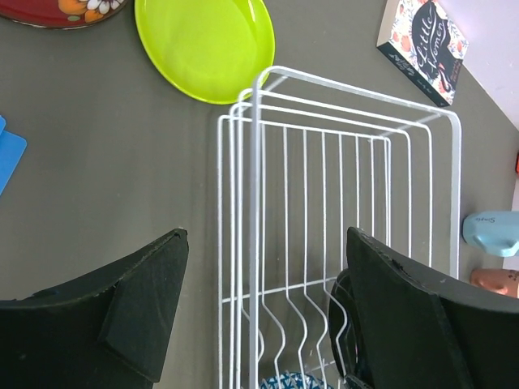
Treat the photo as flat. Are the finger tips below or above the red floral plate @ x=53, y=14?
below
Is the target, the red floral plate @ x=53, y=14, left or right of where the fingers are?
left
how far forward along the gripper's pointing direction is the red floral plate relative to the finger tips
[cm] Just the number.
18.8
